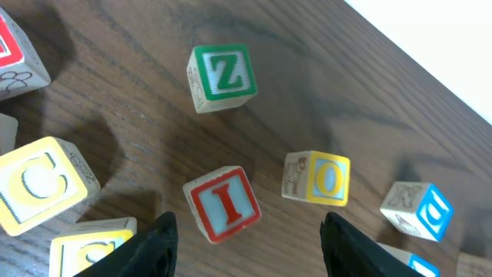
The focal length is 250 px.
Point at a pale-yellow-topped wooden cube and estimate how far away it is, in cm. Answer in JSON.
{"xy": [48, 180], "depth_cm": 10.0}
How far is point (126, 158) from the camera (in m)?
0.138
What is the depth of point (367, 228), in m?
0.191
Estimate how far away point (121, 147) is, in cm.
13.8
